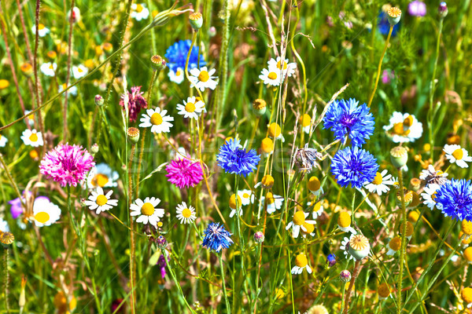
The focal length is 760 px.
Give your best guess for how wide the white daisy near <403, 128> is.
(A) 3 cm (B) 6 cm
A
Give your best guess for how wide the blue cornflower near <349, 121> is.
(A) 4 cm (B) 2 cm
A
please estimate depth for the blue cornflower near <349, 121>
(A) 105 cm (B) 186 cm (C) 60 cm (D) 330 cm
C
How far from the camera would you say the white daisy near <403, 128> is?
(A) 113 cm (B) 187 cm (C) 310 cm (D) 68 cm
D
